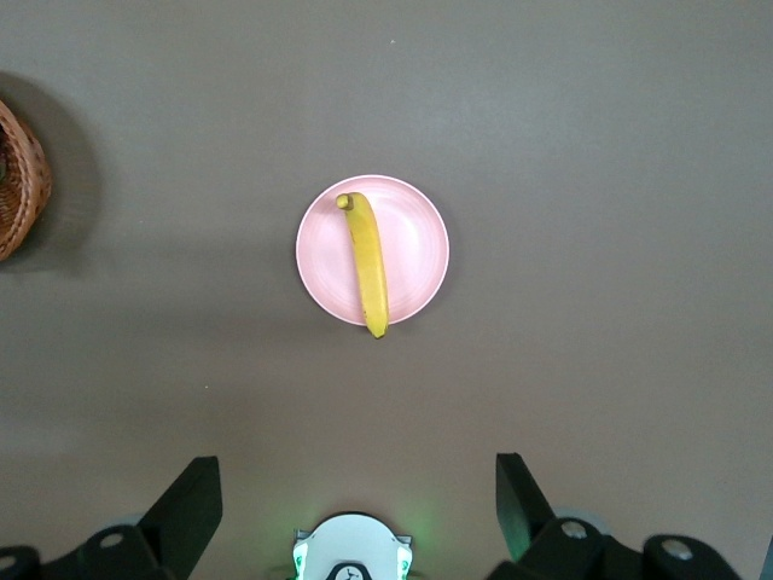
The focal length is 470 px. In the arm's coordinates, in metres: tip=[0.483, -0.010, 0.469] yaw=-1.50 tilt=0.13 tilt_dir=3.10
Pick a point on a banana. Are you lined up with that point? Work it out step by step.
Banana: at (366, 266)
Where the gripper would land: (382, 255)
Gap right in the picture ≈ -0.019 m
Gap up in the picture ≈ -0.013 m
Picture right, in the arm's axes = (cos(yaw), sin(yaw)) = (cos(-1.50), sin(-1.50)) = (0.071, -0.997)
Picture up, in the arm's axes = (-sin(yaw), cos(yaw)) = (0.997, 0.071)
Move = gap right · picture right + gap up · picture up = -0.019 · (0.071, -0.997) + (-0.013) · (0.997, 0.071) = (-0.014, 0.018) m
New position = tip + move = (0.483, -0.010) + (-0.014, 0.018) = (0.469, 0.008) m
Length of the move = √((-0.014)² + 0.018²) = 0.023 m
Lined up (within 0.02 m)? 0.023 ≥ 0.02, so no
